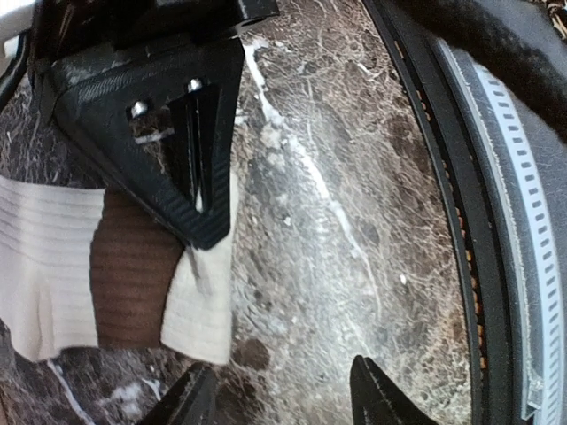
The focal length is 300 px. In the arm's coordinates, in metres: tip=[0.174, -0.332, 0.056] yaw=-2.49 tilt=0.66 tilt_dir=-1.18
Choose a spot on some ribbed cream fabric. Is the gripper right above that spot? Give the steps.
Ribbed cream fabric: at (198, 316)
Going straight down, the gripper lands at: (265, 347)
Offset right in the image ≈ -0.029 m
Offset up in the image ≈ 0.017 m
Image right, in the arm's axes = (cos(yaw), sin(yaw)) = (cos(-2.49), sin(-2.49)) = (-0.795, -0.606)
Image up, in the arm's axes = (-sin(yaw), cos(yaw)) = (0.606, -0.795)
Move = offset right × image right + offset up × image up = -0.029 × (-0.795, -0.606) + 0.017 × (0.606, -0.795) = (0.033, 0.004) m
New position = tip + move = (0.174, -0.332) + (0.033, 0.004) = (0.207, -0.328) m
Distance to move = √(0.033² + 0.004²) = 0.033 m
Lined up (within 0.02 m)? 0.033 ≥ 0.02, so no
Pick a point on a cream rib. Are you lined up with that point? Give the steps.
Cream rib: at (48, 221)
Going straight down, the gripper lands at: (265, 347)
Offset right in the image ≈ -0.111 m
Offset up in the image ≈ 0.059 m
Image right, in the arm's axes = (cos(yaw), sin(yaw)) = (cos(-2.49), sin(-2.49)) = (-0.795, -0.606)
Image up, in the arm's axes = (-sin(yaw), cos(yaw)) = (0.606, -0.795)
Move = offset right × image right + offset up × image up = -0.111 × (-0.795, -0.606) + 0.059 × (0.606, -0.795) = (0.124, 0.020) m
New position = tip + move = (0.174, -0.332) + (0.124, 0.020) = (0.298, -0.312) m
Distance to move = √(0.124² + 0.020²) = 0.126 m
Lined up (within 0.02 m)? 0.126 ≥ 0.02, so no
